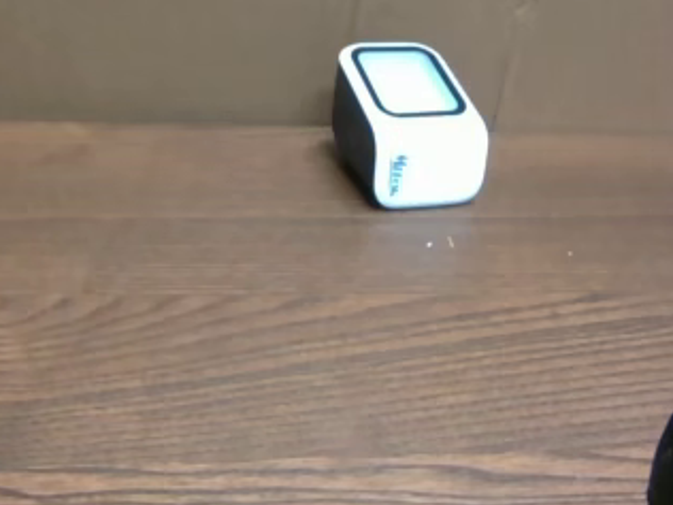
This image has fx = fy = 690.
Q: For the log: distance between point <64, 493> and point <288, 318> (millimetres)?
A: Best guess: 156 millimetres.
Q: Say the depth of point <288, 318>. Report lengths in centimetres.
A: 39.4 centimetres.
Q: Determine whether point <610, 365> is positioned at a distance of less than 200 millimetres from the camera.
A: no
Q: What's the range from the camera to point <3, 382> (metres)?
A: Depth: 0.320 metres.
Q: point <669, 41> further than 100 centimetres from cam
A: no
